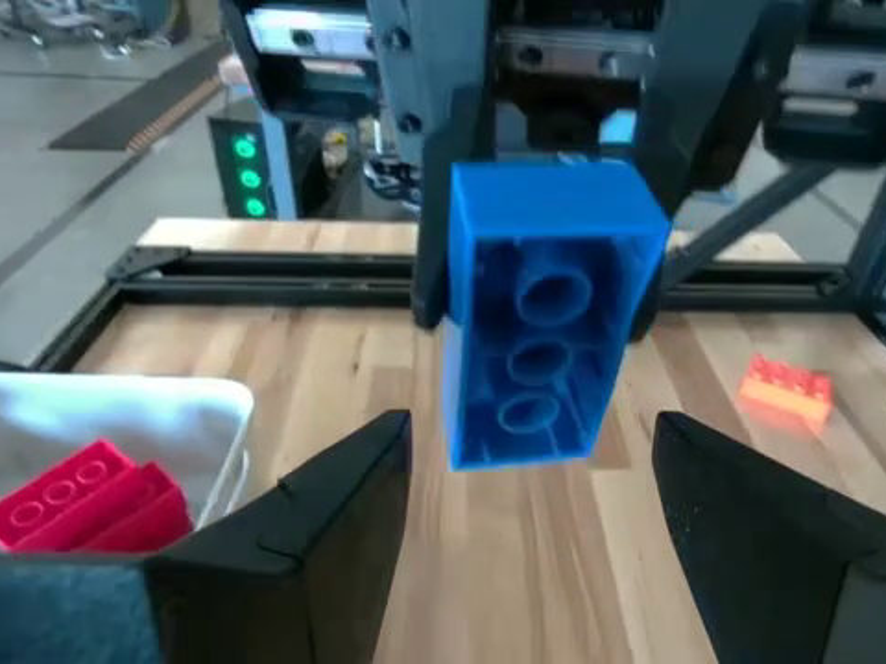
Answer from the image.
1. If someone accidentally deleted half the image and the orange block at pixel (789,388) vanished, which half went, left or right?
Right.
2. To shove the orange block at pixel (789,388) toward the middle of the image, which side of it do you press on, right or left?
Right.
